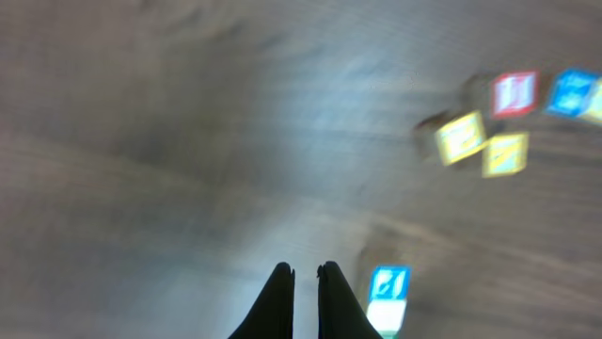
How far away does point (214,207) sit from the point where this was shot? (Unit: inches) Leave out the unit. 9.8
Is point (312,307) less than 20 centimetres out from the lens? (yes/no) No
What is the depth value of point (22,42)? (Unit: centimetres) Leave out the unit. 21.0
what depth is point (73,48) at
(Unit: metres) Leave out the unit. 0.214
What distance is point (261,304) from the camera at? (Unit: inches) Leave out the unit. 2.7
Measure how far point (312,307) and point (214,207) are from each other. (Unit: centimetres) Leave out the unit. 12.7
